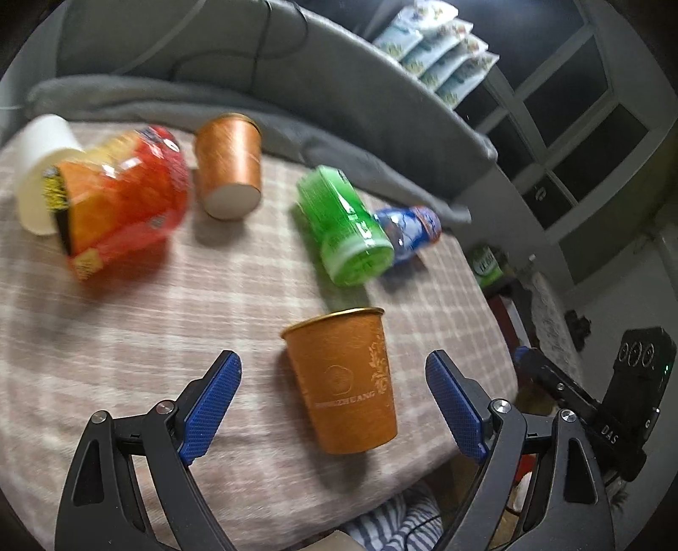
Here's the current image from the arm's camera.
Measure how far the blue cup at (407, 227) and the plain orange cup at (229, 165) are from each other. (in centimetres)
19.0 cm.
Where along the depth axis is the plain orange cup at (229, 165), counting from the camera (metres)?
0.186 m.
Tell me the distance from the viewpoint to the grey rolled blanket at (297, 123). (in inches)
12.2 in.
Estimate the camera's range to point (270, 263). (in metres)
0.228 m.
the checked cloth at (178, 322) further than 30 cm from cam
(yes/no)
No.
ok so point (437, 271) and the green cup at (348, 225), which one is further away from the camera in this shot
Point (437, 271).
